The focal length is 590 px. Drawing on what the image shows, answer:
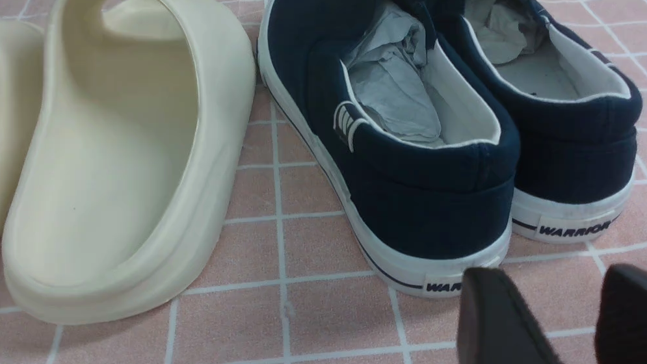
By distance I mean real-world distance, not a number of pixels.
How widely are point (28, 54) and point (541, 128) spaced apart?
300mm

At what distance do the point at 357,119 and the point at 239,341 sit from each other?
0.388 feet

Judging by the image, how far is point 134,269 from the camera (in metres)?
0.27

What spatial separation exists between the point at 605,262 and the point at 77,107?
0.31 metres

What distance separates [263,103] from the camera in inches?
16.09

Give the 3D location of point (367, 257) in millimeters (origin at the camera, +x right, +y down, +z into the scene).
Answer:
(23, 39, 307)

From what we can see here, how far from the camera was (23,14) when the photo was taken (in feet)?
1.72

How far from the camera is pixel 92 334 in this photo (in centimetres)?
28.9

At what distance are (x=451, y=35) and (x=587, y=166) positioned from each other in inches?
4.00

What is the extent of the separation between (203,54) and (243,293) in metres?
0.13

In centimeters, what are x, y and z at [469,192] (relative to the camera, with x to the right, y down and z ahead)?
(6.2, 0.5, 25.1)

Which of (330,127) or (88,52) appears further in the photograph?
(88,52)

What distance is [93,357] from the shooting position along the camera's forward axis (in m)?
0.28

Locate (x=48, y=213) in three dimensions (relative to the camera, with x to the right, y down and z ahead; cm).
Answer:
(-14.6, 1.7, 31.2)

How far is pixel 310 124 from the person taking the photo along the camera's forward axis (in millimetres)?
325

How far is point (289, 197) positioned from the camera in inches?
13.53

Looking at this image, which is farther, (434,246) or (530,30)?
(530,30)

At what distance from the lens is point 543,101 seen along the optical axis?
0.896 feet

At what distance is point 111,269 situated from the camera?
0.977 feet

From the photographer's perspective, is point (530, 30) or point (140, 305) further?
point (530, 30)

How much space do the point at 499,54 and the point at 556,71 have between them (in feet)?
0.12
